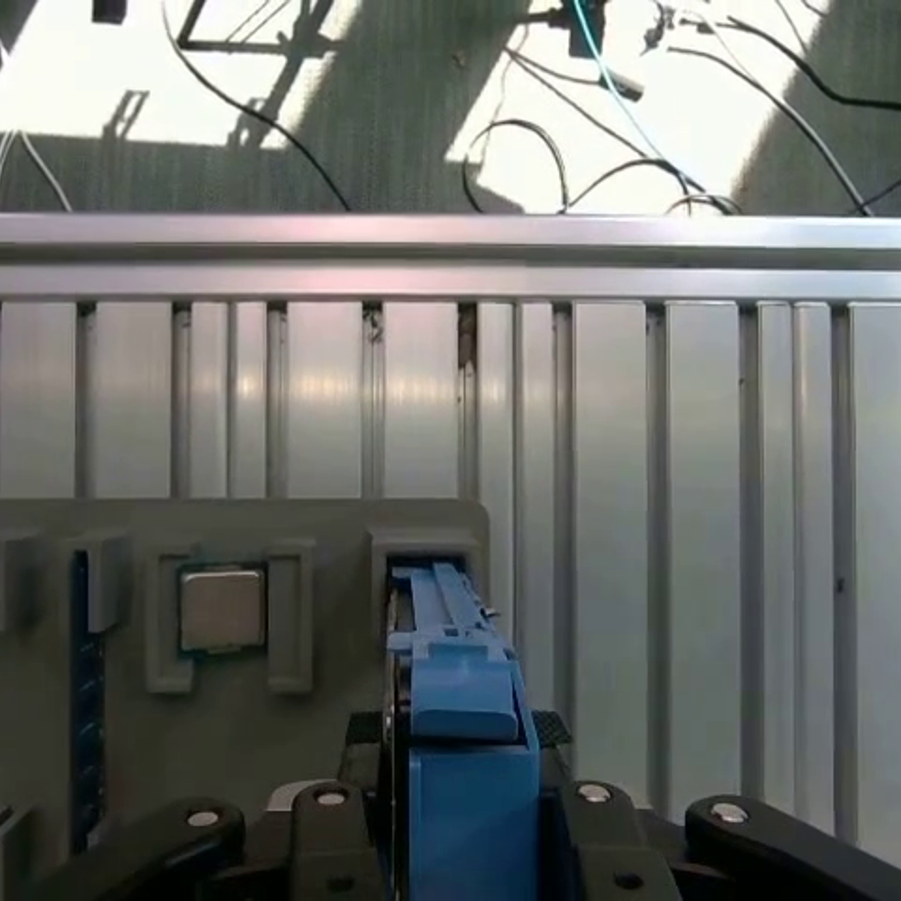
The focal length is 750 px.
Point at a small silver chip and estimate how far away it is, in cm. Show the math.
Position in the image: (220, 599)
Opposite edges: (181, 610), (263, 610)
Apparent span = 263 − 181 = 82 px
Actual span ≈ 3.2 cm
Distance from the camera = focal length × actual span ÷ apparent span = 750 × 3.2 ÷ 82 = 29.3 cm
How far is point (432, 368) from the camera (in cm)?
31.4
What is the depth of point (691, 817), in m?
0.110
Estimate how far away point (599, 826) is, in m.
0.104
